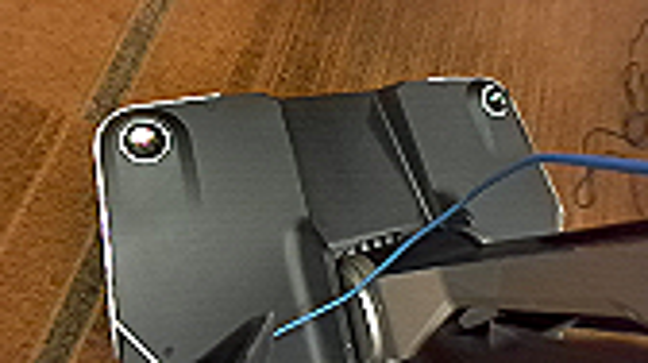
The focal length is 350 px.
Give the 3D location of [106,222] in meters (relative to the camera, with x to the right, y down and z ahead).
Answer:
(-0.232, 0.043, 0.374)

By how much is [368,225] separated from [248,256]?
0.17 meters

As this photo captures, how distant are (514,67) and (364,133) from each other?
2.289ft

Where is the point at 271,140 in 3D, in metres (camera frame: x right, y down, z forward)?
(-0.066, -0.052, 0.449)

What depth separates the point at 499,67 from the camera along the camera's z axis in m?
0.98

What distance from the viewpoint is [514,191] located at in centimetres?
55.8

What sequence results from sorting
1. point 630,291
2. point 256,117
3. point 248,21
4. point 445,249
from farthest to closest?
1. point 248,21
2. point 256,117
3. point 445,249
4. point 630,291

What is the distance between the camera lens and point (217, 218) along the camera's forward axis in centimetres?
40.4

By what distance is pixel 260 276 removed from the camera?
39.4 cm

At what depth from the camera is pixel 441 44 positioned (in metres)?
0.94

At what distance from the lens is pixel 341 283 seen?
40.0cm

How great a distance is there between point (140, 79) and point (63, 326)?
453 mm

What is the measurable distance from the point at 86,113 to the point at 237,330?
0.60 meters

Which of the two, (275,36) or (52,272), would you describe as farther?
(275,36)

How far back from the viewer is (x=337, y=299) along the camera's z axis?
0.39m

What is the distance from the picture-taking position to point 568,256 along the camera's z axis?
0.19 meters

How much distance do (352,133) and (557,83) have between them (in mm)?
825

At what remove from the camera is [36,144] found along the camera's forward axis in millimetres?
580

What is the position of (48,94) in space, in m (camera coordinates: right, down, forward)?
(-0.430, -0.136, 0.547)

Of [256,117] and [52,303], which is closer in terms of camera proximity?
[256,117]

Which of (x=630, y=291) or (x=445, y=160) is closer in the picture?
(x=630, y=291)

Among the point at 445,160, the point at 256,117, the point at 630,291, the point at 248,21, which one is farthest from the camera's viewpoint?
the point at 248,21

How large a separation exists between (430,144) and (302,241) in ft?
0.83
